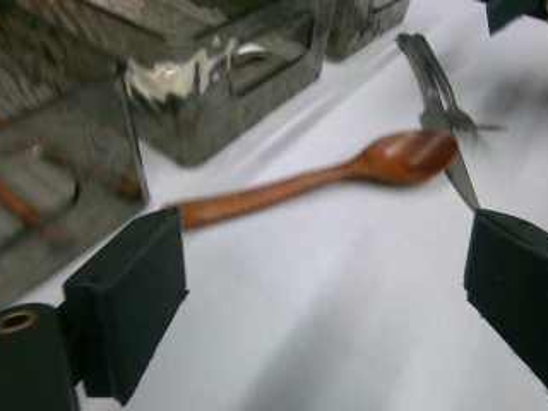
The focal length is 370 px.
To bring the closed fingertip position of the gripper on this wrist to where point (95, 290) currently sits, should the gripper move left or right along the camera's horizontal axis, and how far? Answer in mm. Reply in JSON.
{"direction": "left", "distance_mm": 46}

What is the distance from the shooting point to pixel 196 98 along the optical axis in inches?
7.21

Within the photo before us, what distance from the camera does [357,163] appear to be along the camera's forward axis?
0.21 metres

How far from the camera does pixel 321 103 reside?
27.4cm

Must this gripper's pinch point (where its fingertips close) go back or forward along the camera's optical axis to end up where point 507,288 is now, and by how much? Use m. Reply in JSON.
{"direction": "back", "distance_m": 0.034}

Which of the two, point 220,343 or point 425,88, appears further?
point 425,88

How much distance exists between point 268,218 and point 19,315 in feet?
0.46

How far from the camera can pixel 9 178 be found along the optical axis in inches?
7.76

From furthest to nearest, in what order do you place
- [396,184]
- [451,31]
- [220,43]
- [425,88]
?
[451,31] → [425,88] → [396,184] → [220,43]

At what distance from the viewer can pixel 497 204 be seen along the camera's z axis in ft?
0.72

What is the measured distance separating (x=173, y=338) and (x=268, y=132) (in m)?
0.14

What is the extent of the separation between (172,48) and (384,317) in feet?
0.50

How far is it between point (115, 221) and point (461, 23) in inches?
16.87

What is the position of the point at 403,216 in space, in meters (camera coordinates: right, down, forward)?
(0.074, 0.006, 0.207)

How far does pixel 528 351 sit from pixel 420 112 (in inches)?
9.36

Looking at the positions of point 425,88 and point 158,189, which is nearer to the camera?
point 158,189

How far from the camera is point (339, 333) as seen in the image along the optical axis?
0.16m

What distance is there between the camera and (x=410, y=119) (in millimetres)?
273

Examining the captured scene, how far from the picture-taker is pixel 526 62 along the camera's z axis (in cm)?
36.2

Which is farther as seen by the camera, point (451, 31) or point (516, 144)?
point (451, 31)

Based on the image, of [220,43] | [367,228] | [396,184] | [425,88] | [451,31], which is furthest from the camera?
[451,31]

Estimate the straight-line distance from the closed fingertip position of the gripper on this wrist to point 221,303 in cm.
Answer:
7.5

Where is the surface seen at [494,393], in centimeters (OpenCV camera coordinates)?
(9.1, 7.8, 14.8)

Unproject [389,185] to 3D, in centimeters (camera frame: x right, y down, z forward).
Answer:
(7.1, -1.2, 22.3)

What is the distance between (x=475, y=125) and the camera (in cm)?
27.2

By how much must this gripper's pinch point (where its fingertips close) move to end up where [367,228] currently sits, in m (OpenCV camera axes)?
(0.035, 0.006, 0.088)

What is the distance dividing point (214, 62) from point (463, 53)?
0.955ft
